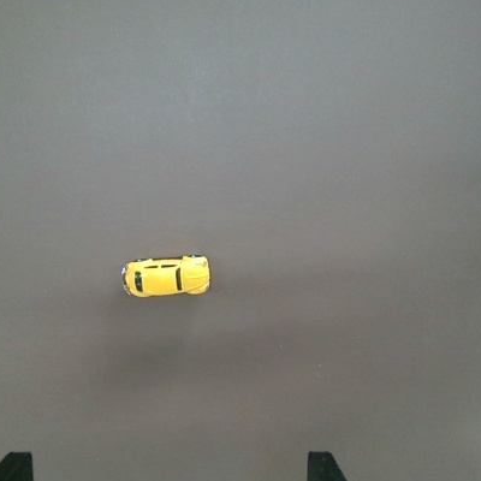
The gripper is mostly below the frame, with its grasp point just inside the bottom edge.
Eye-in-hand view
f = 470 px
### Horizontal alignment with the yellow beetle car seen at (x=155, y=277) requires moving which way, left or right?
The answer is left.

